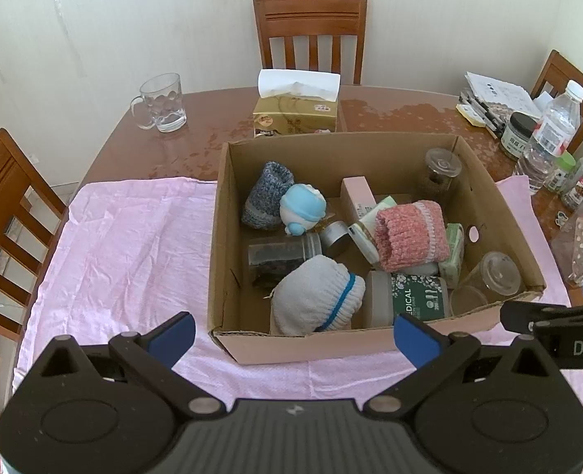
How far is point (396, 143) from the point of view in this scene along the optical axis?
334mm

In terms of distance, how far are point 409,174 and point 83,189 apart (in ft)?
1.716

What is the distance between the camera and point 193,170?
459 millimetres

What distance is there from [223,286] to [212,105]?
18.41 inches

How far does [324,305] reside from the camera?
0.831 ft

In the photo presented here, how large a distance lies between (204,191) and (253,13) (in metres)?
0.848

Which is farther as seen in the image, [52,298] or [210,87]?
[210,87]

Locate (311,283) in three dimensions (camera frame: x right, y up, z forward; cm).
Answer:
(1.7, -4.0, 25.8)

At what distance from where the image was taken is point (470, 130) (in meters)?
0.519

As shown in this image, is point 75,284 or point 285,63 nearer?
point 75,284

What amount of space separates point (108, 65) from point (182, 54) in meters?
0.336

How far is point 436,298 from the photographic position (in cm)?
27.3

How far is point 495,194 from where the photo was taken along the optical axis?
0.898 ft

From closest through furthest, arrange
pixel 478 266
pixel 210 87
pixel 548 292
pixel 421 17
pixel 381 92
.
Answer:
pixel 478 266, pixel 548 292, pixel 381 92, pixel 421 17, pixel 210 87

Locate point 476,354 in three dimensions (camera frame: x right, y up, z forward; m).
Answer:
(0.056, -0.036, 0.076)

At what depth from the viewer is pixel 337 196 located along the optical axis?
1.321 feet

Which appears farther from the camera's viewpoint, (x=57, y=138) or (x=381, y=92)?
(x=57, y=138)

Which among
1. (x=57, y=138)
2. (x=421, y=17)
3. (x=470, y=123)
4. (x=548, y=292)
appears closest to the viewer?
(x=548, y=292)

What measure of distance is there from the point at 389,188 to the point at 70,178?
5.925ft

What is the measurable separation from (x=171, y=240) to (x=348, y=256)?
0.729ft

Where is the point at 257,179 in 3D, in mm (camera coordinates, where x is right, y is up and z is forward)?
(-42, 70, 368)

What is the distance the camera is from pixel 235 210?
343 mm

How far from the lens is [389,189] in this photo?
0.397 m
